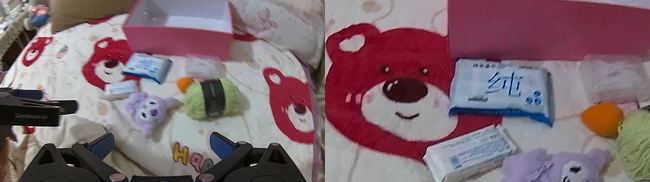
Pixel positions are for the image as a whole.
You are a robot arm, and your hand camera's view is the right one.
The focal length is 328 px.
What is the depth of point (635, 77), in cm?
38.5
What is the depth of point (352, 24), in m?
0.459
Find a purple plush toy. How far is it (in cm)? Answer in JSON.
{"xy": [550, 179], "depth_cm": 29.7}
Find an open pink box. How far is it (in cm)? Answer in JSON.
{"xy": [547, 26], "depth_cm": 36.5}
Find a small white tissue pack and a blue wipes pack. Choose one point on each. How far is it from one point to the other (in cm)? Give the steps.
Small white tissue pack: at (470, 156), depth ≈ 33.2 cm
Blue wipes pack: at (501, 91), depth ≈ 37.6 cm
Gap in the image plane ≈ 8.0 cm
Depth gap = 37.6 - 33.2 = 4.4 cm
Total distance = √(gap in the image plane² + depth gap²) = √(8.0² + 4.4²) = 9.1 cm
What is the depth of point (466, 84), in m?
0.387
